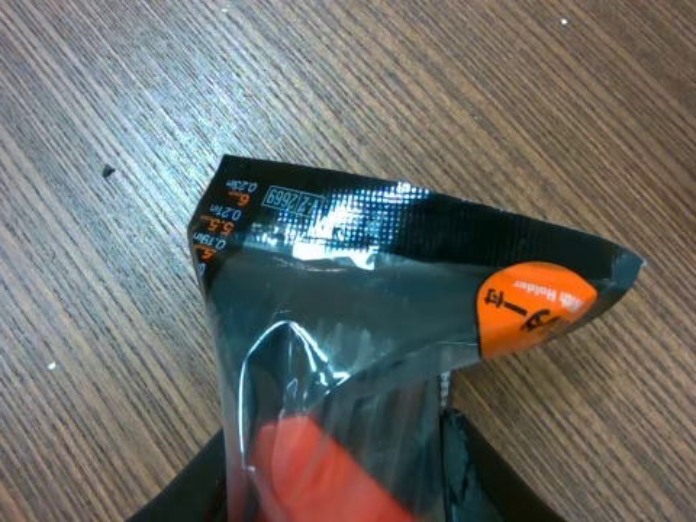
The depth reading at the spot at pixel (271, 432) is 7.1 cm.
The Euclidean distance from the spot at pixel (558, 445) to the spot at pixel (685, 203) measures 6.7 cm.
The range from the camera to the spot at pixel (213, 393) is 10.3 cm.
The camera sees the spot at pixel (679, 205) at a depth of 11.3 cm.
